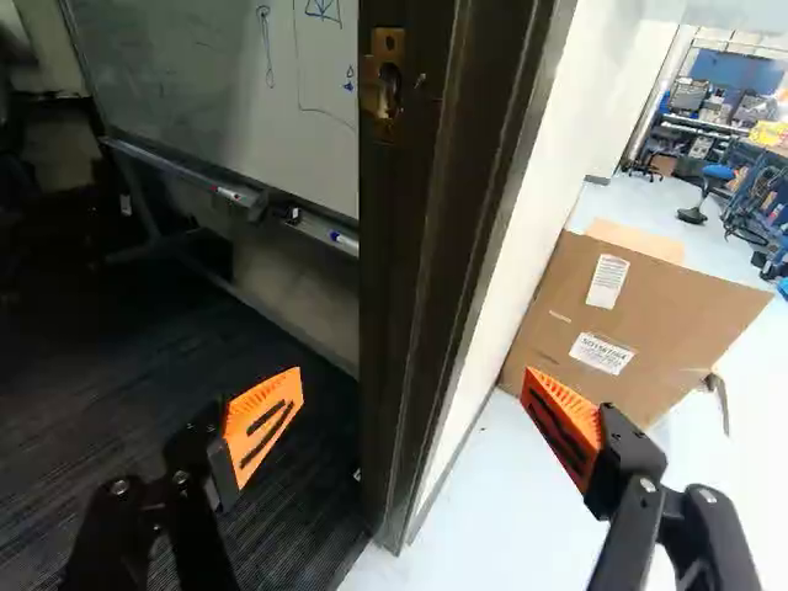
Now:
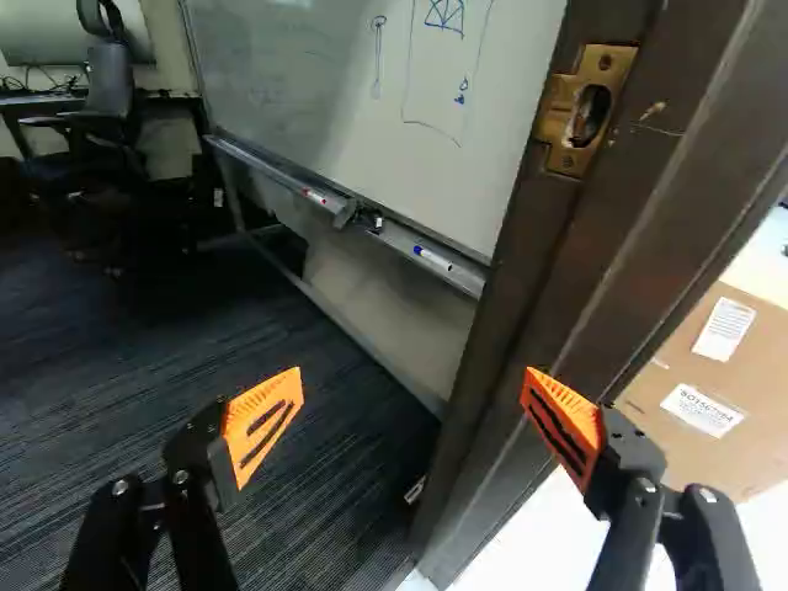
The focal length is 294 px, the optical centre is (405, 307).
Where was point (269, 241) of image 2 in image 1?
[189, 247]
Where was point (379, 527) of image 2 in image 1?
[334, 510]
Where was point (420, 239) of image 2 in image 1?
[335, 225]
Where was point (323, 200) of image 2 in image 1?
[235, 195]
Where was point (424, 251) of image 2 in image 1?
[340, 236]
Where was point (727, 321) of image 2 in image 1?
[608, 274]
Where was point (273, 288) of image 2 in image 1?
[200, 296]
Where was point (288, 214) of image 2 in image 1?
[208, 216]
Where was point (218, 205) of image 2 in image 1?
[127, 212]
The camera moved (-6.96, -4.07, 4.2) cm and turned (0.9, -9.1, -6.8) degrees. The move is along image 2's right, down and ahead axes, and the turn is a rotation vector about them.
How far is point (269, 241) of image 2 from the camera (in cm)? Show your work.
Same point in image 1: (189, 247)
Lens distortion: small
Corrected for the turn = (189, 247) rotated by (-0.9, 9.1, 6.8) degrees = (262, 237)
Shift in x = 262 - 269 = -7 px, too small to triangulate
Depth: about 209.3 cm
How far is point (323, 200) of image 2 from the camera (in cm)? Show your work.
Same point in image 1: (235, 195)
Lens distortion: small
Corrected for the turn = (235, 195) rotated by (-0.9, 9.1, 6.8) degrees = (306, 193)
Shift in x = 306 - 323 = -17 px
Pixels from centre = 306 - 405 = -99 px
Depth = (focal length * move right - pixels from centre * move ahead) / shift = (294 * (-6.96) - (-99) * 4.2) / (-17) = (-2046.24 - (-415.8)) / (-17) = -1630.44 / (-17) = 95.9 cm
